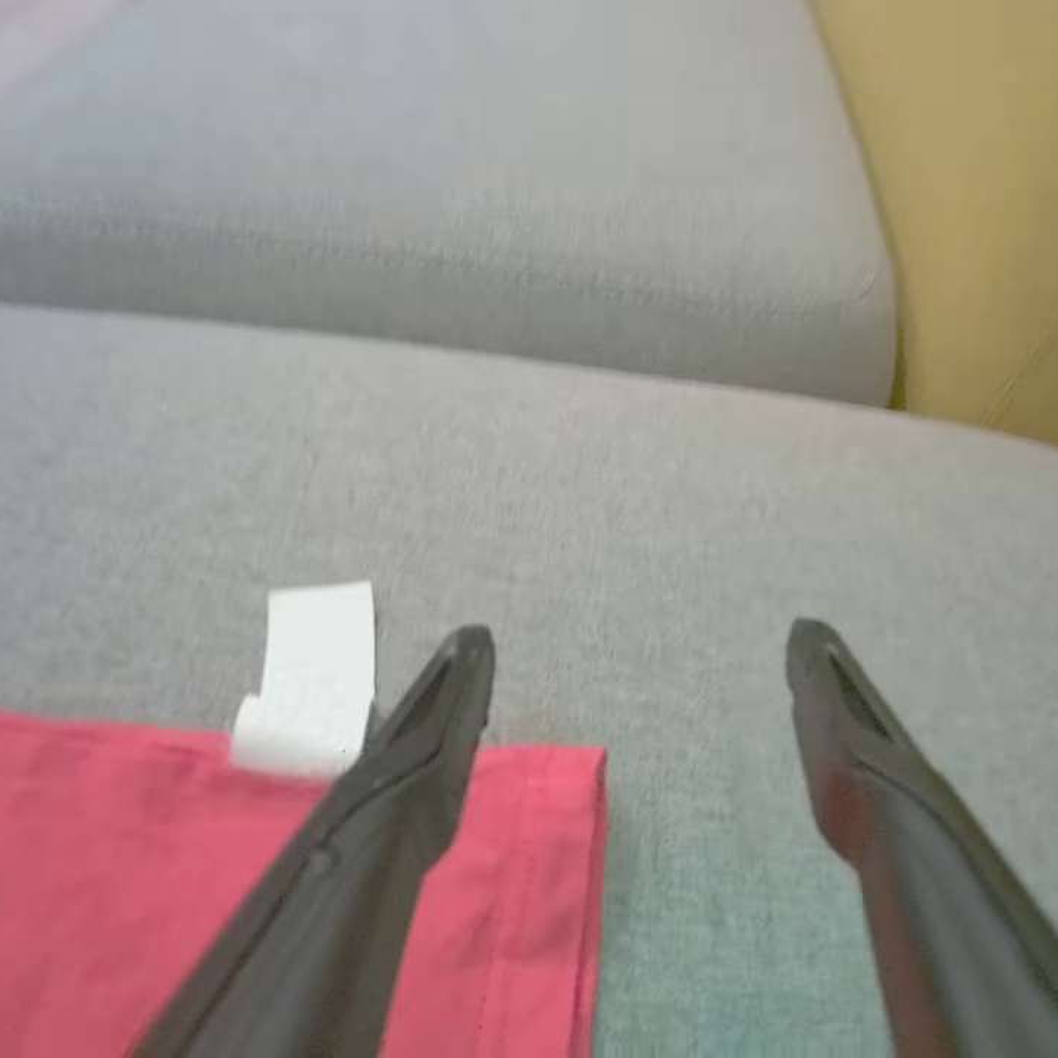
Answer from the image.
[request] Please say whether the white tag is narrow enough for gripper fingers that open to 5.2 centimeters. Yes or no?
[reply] Yes.
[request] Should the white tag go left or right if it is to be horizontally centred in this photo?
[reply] Right.
